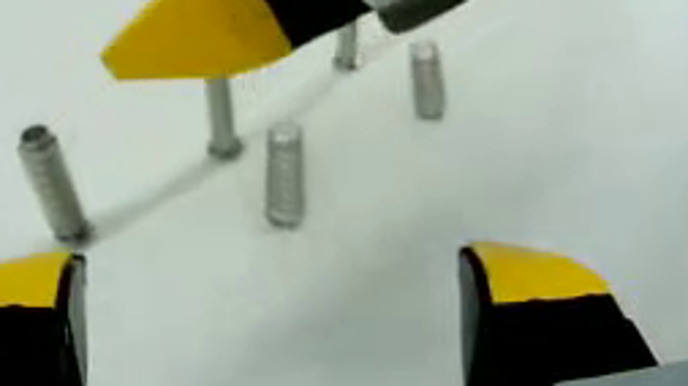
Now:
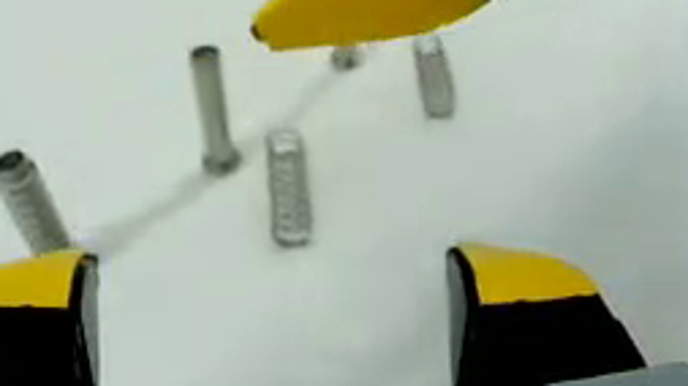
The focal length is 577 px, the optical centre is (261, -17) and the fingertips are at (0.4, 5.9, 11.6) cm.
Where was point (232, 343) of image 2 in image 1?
[225, 312]
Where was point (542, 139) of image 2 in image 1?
[526, 143]
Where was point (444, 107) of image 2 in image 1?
[435, 110]
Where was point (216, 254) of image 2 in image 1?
[215, 233]
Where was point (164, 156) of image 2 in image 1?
[174, 140]
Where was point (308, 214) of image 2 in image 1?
[302, 199]
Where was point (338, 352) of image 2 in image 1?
[324, 324]
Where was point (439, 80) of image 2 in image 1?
[431, 85]
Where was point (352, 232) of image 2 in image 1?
[343, 217]
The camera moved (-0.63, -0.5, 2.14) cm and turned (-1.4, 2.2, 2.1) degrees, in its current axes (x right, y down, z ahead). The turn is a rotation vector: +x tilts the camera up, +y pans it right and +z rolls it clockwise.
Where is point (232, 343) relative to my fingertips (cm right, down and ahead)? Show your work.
Match in image 1: (225, 312)
Lens distortion: too large to triangulate
Depth by eye ≈ 16.2 cm
Right of the camera ≈ -0.9 cm
Down from the camera ≈ 11.8 cm
From the fingertips = (right, down, depth) − fingertips = (-0.9, 11.8, 16.2) − (0.4, 5.9, 11.6) = (-1.3, 5.9, 4.6) cm
Would closing now pinch that exact spot? no
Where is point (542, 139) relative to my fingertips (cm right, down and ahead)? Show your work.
Match in image 1: (526, 143)
Lens distortion: large, but it mostly cancels out here
Corrected for the turn = (526, 143) rotated by (1.4, -2.2, -2.1) degrees = (503, 116)
Disparity in x = 503 − 542 = -39 px
Pixels from centre = 503 − 261 = 242 px
Depth = (focal length × move right − pixels from centre × move ahead) ÷ disparity = (577 × (-0.63) − 242 × 2.14) ÷ (-39) = (-363.51 − 517.88) ÷ (-39) = -881.39 ÷ (-39) = 22.6 cm
Right of the camera ≈ 12.4 cm
Down from the camera ≈ 6.9 cm
From the fingertips = (right, down, depth) − fingertips = (12.4, 6.9, 22.6) − (0.4, 5.9, 11.6) = (12.0, 1.0, 11.0) cm
Would closing now pinch that exact spot? no
